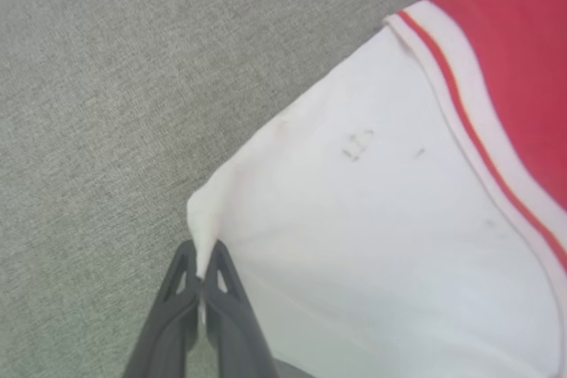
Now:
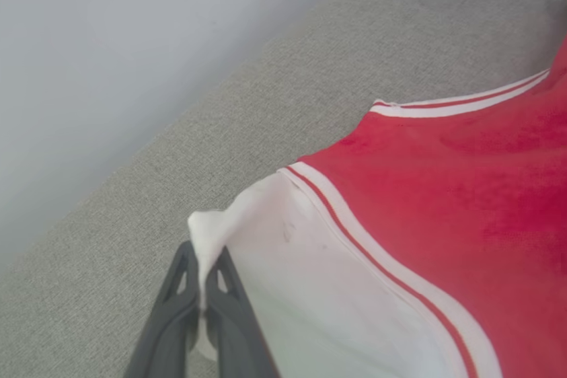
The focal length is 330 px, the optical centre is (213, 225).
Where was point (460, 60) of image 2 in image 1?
out of view
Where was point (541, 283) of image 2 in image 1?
out of view
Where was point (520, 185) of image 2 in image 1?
out of view
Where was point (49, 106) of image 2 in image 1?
out of view
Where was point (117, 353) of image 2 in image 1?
[89, 177]
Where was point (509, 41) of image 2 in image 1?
out of view
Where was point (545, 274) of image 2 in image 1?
out of view
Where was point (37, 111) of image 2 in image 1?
out of view
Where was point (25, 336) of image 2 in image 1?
out of view
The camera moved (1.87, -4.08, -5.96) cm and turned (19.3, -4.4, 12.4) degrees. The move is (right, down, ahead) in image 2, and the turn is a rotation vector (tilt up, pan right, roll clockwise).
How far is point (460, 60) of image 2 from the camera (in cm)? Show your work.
Match in image 1: out of view, so can't triangulate
Estimated depth ≈ 23.5 cm
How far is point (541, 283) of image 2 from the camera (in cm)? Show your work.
Match in image 1: out of view, so can't triangulate
Estimated depth ≈ 16.4 cm
